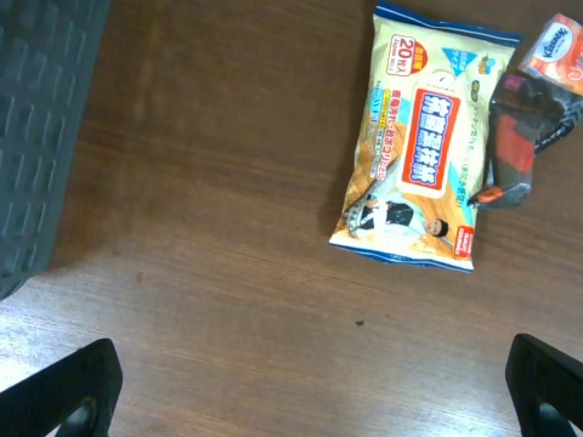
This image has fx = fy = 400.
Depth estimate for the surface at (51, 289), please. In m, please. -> I'd estimate 0.389 metres.
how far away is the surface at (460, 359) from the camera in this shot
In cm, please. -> Depth: 37.6 centimetres.
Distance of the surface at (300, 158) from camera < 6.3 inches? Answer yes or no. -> No.
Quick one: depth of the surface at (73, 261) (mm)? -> Somewhere near 388 millimetres.
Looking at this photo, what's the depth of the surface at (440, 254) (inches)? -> It's 13.8 inches away.
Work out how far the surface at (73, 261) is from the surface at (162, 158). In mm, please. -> ~130 millimetres
